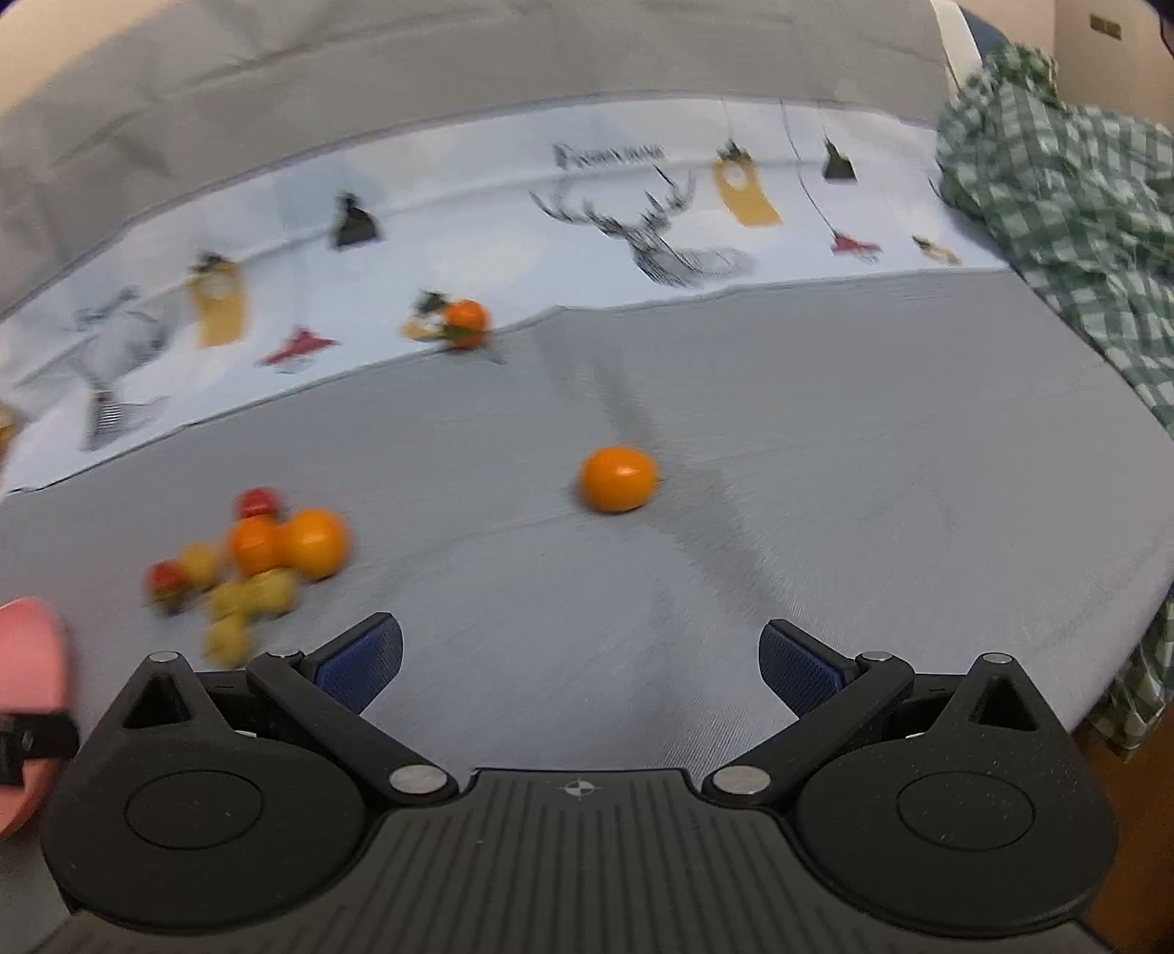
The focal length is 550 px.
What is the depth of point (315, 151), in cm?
44.3
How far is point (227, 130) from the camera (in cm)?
38.3
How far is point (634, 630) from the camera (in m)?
0.252
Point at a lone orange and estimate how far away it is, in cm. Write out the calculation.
Location: (618, 478)
Edge pixels: (577, 480), (658, 480)
Size in the image = 658 - 577 = 81 px
True size: about 4.5 cm
Distance from the camera = focal length * true size / size in the image = 550 * 4.5 / 81 = 30.6 cm
